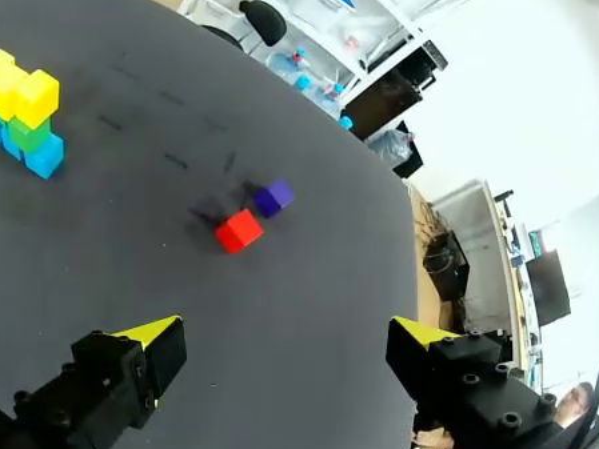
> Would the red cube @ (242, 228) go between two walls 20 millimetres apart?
no
